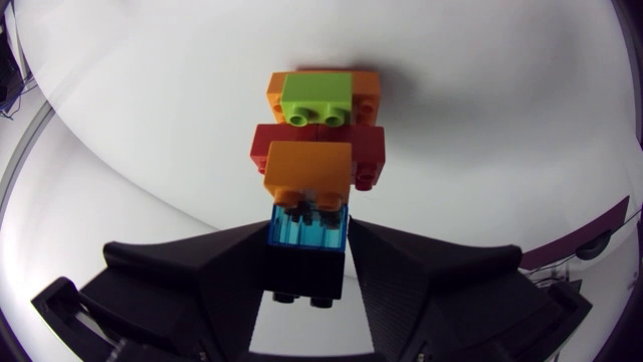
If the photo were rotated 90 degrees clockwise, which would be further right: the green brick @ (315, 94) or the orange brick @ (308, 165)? The green brick.
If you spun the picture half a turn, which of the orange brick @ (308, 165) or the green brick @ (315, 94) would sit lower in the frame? The green brick.
